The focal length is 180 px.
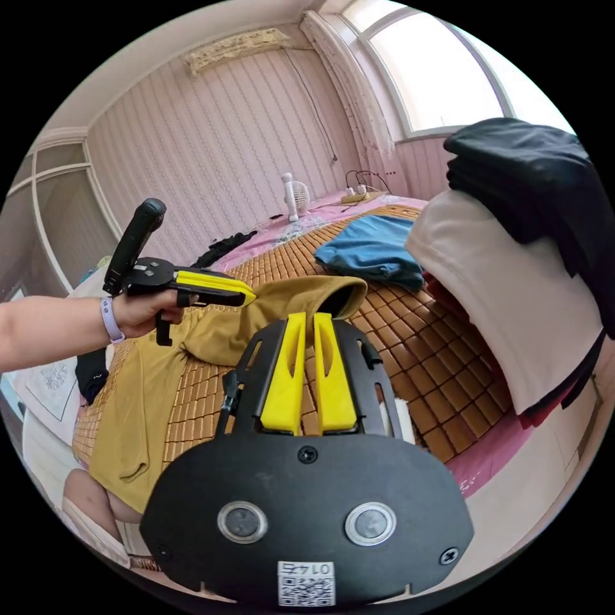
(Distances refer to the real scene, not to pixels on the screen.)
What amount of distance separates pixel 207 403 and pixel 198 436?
74 millimetres

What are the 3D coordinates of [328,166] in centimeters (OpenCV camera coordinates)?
(23.0, -168.1, 165.7)

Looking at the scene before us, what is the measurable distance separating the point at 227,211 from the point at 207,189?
1.190 ft

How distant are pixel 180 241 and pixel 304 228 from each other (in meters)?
1.726

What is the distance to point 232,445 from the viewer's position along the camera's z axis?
0.147ft

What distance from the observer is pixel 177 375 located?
42.3cm

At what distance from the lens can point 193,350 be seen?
44.8 centimetres

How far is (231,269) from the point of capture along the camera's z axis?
3.045 feet

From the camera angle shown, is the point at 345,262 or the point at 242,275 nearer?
the point at 345,262

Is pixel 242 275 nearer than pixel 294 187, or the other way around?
pixel 242 275

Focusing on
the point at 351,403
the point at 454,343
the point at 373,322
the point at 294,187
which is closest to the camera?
the point at 351,403

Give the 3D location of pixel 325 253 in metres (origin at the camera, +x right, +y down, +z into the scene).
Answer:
(0.046, -0.169, 0.492)

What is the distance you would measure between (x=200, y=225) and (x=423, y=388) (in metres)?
2.376

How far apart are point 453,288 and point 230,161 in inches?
90.96

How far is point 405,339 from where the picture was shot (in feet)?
0.904

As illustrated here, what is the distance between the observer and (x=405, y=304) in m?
0.328

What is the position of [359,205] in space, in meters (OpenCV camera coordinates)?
(0.340, -0.730, 1.064)

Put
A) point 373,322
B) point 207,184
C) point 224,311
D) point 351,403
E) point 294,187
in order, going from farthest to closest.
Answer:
point 207,184 → point 294,187 → point 224,311 → point 373,322 → point 351,403

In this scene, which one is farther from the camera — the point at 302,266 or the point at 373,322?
the point at 302,266

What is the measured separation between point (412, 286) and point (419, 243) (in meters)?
0.161

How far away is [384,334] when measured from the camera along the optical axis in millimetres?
299

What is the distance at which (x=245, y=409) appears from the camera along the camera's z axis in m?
0.062

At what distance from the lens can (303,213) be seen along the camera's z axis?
1.289 meters
